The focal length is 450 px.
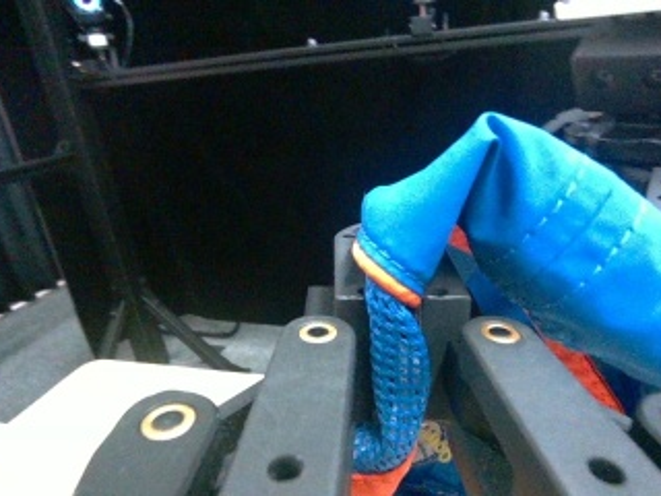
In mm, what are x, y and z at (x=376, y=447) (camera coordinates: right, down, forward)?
(8, 36, 81)

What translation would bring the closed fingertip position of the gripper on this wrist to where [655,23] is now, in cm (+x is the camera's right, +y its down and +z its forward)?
(10.9, -9.1, 4.9)

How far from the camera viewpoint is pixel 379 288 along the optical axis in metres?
0.08

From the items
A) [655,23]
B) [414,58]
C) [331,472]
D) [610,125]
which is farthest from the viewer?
[414,58]

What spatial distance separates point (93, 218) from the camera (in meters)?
1.34

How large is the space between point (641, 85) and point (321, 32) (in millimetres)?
1093

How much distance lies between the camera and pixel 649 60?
0.15 metres

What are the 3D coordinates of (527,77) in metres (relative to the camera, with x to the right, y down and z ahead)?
(0.441, -0.381, 0.987)

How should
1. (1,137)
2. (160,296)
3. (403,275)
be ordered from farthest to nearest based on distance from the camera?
(1,137)
(160,296)
(403,275)

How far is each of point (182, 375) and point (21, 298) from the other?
215.7cm

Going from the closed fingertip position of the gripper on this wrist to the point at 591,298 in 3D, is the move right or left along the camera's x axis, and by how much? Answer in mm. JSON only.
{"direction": "right", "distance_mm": 34}

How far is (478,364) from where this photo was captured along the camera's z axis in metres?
0.07

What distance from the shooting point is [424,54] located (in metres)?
1.00

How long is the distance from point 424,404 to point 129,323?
1612mm

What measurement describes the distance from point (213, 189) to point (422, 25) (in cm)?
74.4

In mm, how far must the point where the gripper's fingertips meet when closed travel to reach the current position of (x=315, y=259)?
1286

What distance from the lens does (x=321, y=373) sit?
6.4 cm

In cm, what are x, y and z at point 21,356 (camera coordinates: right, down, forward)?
(-125.0, 44.0, 183.1)

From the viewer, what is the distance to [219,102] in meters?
1.26

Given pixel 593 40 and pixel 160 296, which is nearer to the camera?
pixel 593 40

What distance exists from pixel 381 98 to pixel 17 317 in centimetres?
206.7

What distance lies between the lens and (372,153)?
3.903 feet

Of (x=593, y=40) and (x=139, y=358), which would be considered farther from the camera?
(x=139, y=358)

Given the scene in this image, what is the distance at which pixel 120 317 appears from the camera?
1.49 m

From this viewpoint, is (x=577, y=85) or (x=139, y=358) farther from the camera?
(x=139, y=358)

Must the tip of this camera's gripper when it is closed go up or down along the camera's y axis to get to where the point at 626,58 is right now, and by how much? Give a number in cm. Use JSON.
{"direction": "up", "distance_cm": 7.7}

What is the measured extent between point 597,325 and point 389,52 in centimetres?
104.1
